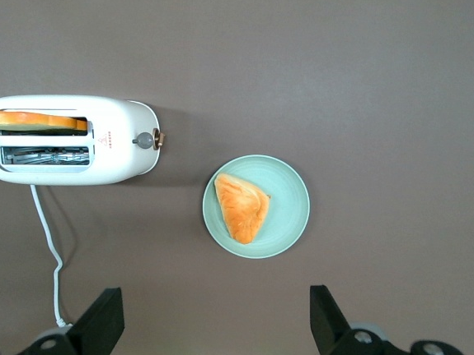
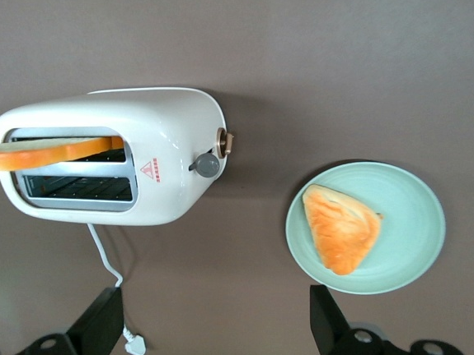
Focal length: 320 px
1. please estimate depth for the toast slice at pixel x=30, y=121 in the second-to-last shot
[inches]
15.0 in
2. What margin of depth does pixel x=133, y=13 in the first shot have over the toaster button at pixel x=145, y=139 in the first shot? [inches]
4.3 in
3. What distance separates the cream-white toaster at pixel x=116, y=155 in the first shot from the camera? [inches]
17.6 in
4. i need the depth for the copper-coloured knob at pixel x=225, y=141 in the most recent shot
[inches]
15.9 in
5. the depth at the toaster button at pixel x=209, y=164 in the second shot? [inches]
12.0 in
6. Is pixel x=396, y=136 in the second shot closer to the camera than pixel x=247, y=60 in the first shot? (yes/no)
yes
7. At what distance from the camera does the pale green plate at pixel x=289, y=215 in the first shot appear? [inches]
24.1 in
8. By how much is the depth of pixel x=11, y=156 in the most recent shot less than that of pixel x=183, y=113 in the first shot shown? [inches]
13.9 in
